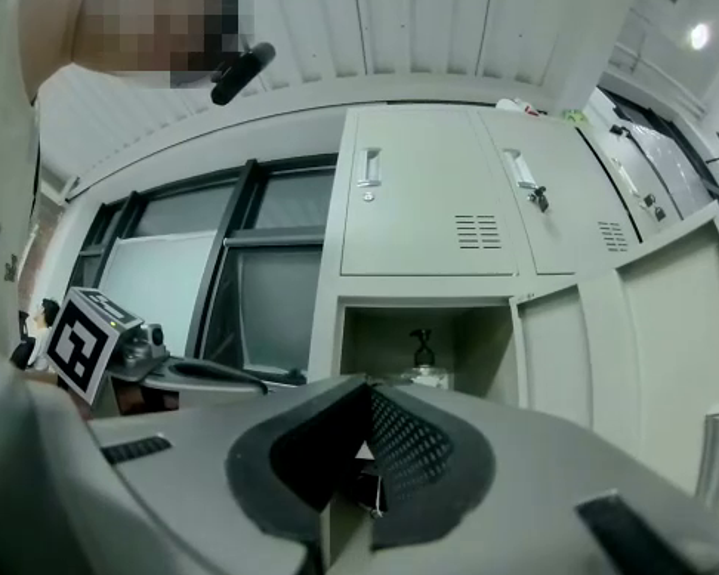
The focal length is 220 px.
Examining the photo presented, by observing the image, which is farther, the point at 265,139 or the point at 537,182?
the point at 265,139

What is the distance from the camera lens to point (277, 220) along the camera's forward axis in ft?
4.727

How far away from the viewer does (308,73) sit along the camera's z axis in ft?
3.441

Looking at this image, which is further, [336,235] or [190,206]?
[190,206]

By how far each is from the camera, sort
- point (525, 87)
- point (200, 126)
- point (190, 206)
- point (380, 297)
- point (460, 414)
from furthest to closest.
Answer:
1. point (190, 206)
2. point (200, 126)
3. point (525, 87)
4. point (380, 297)
5. point (460, 414)

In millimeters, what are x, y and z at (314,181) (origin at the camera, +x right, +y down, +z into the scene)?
(-332, -767, 1487)

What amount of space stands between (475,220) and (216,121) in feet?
6.177

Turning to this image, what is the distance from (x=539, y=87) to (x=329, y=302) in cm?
191.3

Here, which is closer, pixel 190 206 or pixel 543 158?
pixel 543 158

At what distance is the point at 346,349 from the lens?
339 mm

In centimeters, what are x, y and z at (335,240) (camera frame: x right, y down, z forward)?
(-3.8, -7.2, 33.5)

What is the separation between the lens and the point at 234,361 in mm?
1253

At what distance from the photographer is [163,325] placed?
116.8 centimetres

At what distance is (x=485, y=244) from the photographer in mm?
297

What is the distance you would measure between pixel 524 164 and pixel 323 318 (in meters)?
0.458

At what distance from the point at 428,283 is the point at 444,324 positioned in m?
0.416

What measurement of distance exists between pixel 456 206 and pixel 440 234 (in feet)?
0.204

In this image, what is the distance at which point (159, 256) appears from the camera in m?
1.371

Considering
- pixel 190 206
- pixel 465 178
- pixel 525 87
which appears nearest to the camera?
pixel 465 178

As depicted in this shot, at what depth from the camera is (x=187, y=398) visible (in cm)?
14.8

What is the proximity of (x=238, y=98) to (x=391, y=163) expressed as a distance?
1675mm

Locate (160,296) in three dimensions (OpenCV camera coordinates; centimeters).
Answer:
(-136.2, 8.8, 124.6)

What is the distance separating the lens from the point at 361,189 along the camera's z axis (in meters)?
0.359
